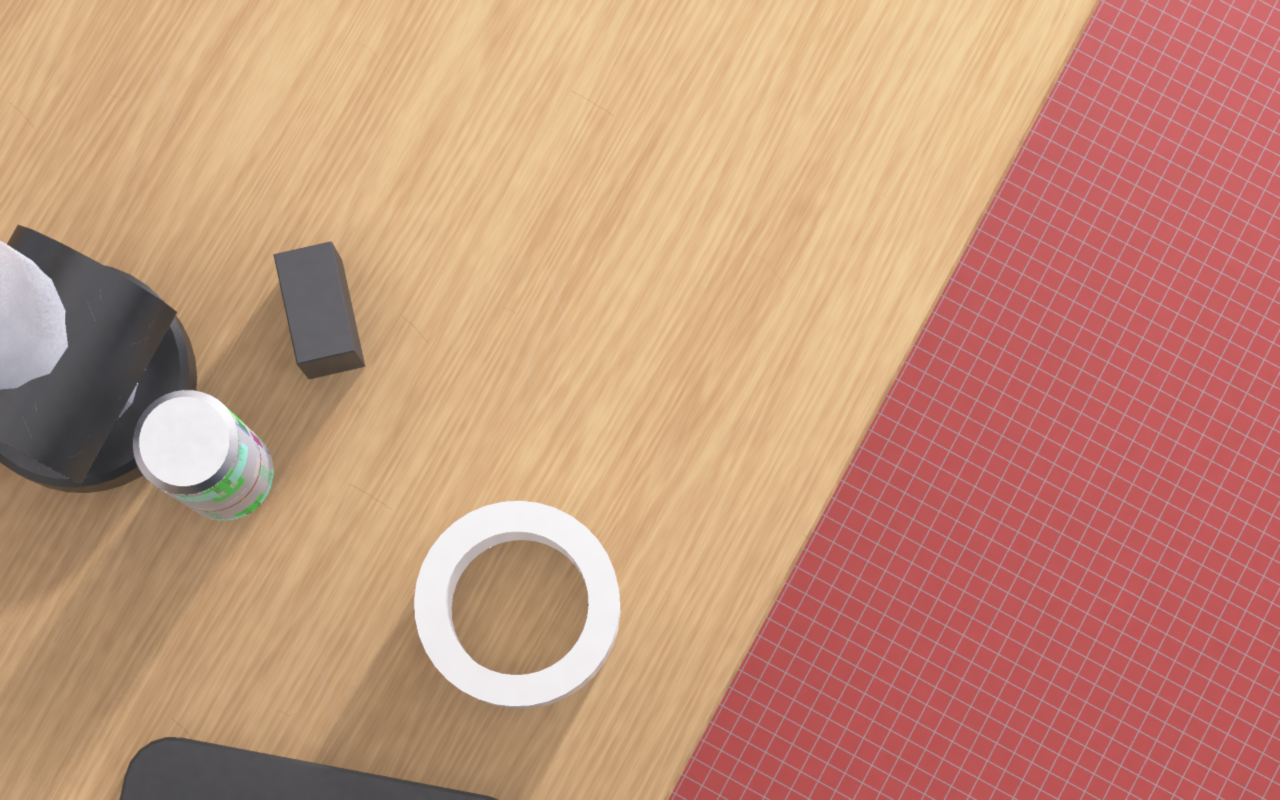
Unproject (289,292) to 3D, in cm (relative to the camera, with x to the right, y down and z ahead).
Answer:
(-18.8, -5.8, 140.9)

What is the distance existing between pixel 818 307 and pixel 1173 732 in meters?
0.774

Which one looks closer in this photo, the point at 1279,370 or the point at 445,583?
the point at 445,583

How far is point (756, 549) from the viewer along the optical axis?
4.725ft

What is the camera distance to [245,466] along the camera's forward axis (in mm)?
1350

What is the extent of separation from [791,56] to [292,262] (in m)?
0.305

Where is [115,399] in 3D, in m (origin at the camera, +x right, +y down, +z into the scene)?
(-0.269, 0.000, 1.349)

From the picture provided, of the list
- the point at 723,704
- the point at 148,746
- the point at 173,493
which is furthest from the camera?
the point at 723,704

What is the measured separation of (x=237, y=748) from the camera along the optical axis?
1.417 metres

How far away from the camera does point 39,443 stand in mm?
1319

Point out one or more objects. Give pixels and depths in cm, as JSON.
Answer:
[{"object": "can", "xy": [203, 455], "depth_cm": 131.3}]

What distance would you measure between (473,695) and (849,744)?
0.759 meters

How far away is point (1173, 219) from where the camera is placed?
2149 millimetres

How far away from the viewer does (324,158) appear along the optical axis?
147.3 centimetres

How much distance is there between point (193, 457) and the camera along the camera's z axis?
4.309 ft

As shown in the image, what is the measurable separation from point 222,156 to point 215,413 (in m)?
0.214

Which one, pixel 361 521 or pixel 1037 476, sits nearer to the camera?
pixel 361 521

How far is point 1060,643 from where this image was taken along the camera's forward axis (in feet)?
6.885
